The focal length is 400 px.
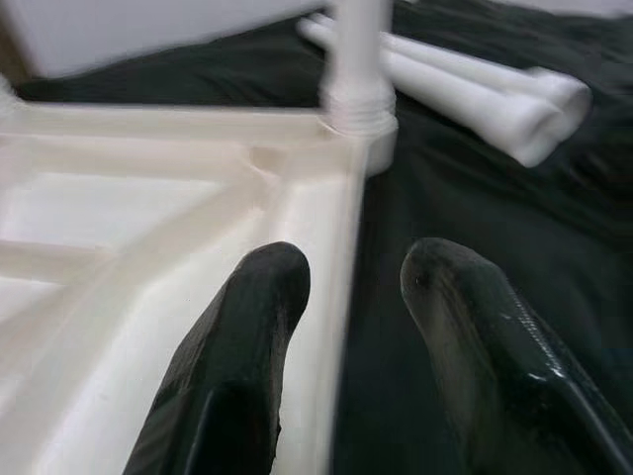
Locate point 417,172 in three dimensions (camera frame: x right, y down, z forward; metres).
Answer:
(0.068, -0.044, 0.284)

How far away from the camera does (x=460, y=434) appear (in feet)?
0.221

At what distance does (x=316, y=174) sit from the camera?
10.86 inches

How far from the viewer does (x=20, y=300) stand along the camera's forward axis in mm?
182

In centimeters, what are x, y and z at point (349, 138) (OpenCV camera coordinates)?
(2.0, -6.8, 28.3)

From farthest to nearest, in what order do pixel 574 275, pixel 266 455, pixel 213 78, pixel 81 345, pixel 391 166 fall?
1. pixel 213 78
2. pixel 391 166
3. pixel 574 275
4. pixel 81 345
5. pixel 266 455

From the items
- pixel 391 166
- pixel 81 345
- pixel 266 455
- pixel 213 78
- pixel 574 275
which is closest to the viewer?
pixel 266 455

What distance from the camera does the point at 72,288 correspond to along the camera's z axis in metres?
0.192

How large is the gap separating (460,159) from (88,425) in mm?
269

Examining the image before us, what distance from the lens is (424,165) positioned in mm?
291

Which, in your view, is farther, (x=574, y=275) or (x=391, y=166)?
(x=391, y=166)

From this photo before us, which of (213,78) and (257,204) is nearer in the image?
(257,204)

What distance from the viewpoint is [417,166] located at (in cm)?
29.0

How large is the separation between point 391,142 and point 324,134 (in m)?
0.050

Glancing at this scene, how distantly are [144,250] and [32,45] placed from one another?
1.287 ft

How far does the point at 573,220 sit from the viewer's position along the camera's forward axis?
246 mm

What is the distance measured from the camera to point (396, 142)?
1.024 ft

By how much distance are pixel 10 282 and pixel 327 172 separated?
0.187 metres

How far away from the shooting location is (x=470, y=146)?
0.304 m

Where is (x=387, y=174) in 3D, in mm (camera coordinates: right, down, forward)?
(46, -43, 281)

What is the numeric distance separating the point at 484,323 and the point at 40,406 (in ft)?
0.547

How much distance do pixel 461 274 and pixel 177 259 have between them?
17.5 centimetres

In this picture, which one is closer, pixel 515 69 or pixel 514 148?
pixel 514 148
